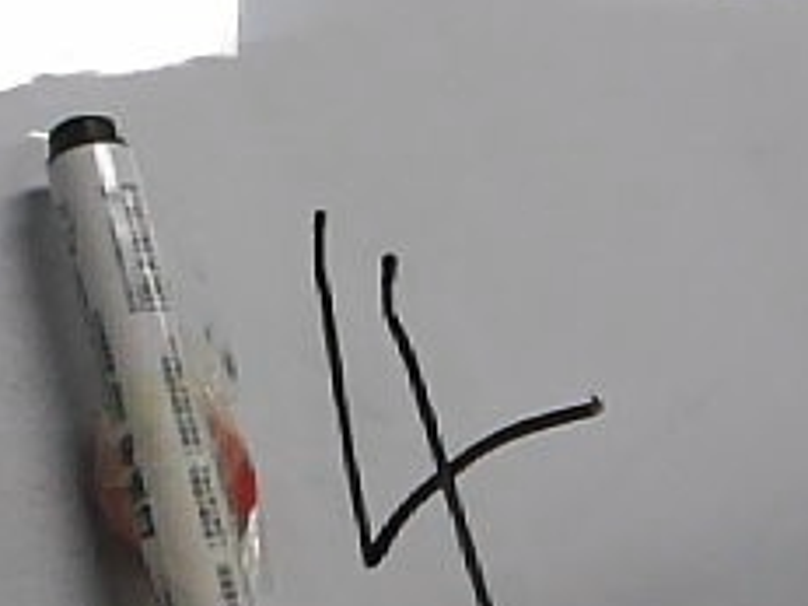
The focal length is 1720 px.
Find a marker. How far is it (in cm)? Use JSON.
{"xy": [183, 516], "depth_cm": 30.0}
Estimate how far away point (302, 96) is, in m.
0.366
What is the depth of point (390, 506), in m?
0.345
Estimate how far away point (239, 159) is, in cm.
35.4
